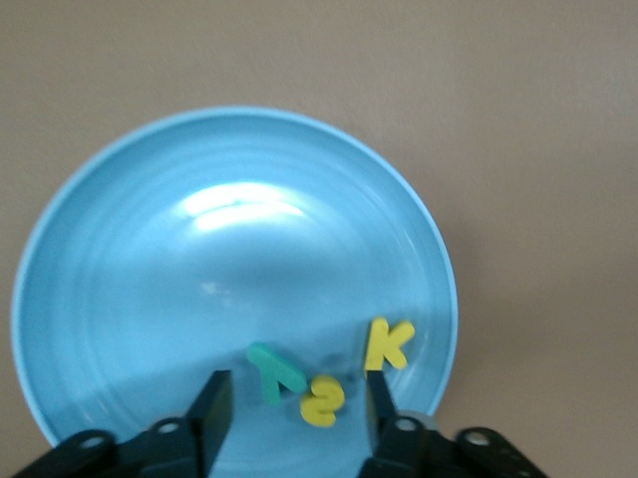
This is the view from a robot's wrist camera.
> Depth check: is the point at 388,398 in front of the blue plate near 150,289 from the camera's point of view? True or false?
true
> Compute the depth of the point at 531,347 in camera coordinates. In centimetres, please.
22.0 centimetres
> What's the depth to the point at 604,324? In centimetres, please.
22.4 centimetres
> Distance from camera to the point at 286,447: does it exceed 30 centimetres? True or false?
false
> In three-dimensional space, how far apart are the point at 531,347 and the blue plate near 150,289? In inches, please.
8.3 inches
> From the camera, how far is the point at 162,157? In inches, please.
6.9 inches
